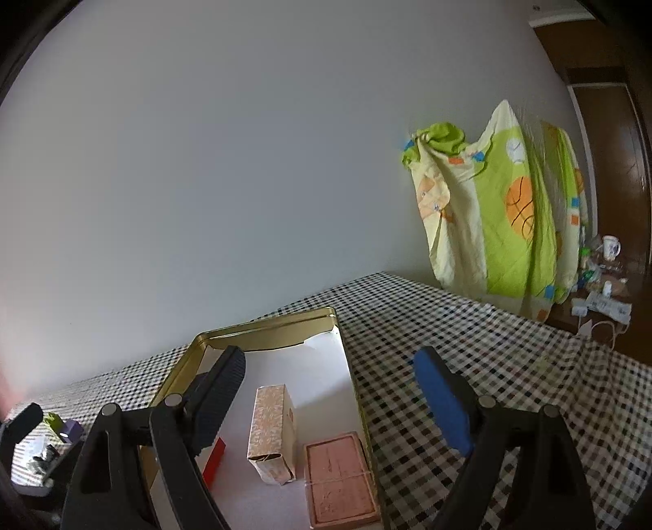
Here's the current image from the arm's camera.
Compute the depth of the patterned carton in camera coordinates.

Roughly 5.6 inches.

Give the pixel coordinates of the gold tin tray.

(x=179, y=367)

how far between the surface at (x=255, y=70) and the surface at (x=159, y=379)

Around 23.0 inches, point to point.

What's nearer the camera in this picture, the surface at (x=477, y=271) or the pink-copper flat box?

The pink-copper flat box.

